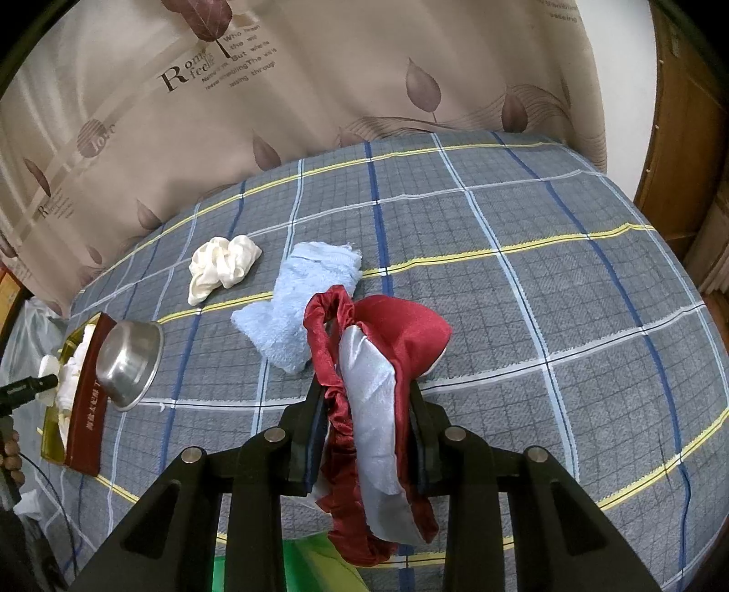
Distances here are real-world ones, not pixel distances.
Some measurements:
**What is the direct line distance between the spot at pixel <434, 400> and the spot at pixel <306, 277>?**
13.3 cm

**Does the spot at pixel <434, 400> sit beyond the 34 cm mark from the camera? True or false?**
False

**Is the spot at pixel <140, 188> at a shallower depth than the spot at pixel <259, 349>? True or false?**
False

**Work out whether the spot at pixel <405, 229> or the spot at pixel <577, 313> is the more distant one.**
The spot at pixel <405, 229>

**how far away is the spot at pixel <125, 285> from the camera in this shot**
38.8 cm

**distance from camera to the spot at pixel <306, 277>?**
21.8 cm

